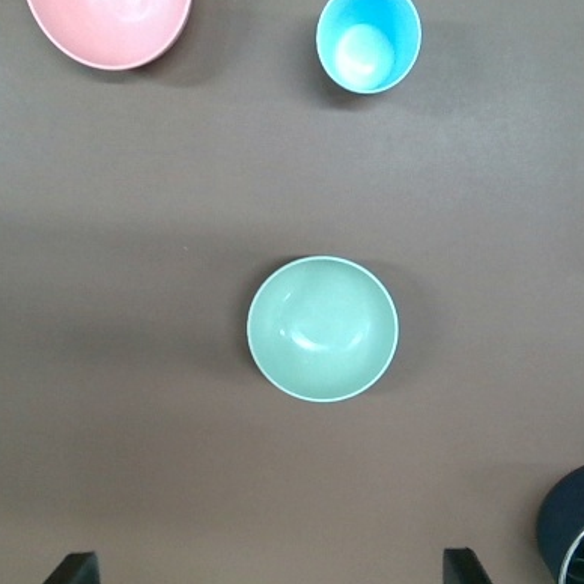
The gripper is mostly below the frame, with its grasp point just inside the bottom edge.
Verify: TCP axis passes within 2cm of the green bowl at 324,321. (yes/no) No
Guess how far the green bowl at 324,321 is from the lens. Measure in cm. Approx. 57.2cm
